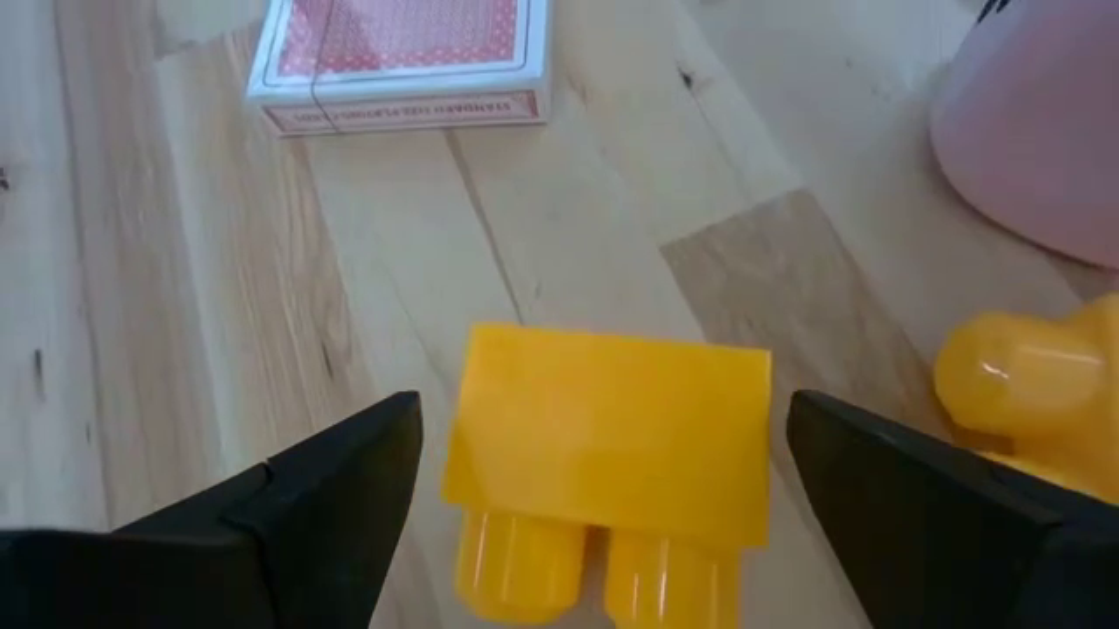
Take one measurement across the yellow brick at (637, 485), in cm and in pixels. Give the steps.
Actual size: about 6.2 cm
Opposite edges: (446, 468), (768, 498)
Size in the image = sqrt((768 - 446)^2 + (498 - 468)^2) = 323 px
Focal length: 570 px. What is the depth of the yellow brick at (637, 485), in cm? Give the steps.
Distance from the camera = focal length * actual size / size in the image = 570 * 6.2 / 323 = 10.9 cm
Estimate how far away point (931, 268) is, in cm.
14.9
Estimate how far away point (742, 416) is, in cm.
10.9
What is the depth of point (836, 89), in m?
0.171
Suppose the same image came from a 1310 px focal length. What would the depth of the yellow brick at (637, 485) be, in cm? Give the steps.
Distance from the camera = focal length * actual size / size in the image = 1310 * 6.2 / 323 = 25.1 cm
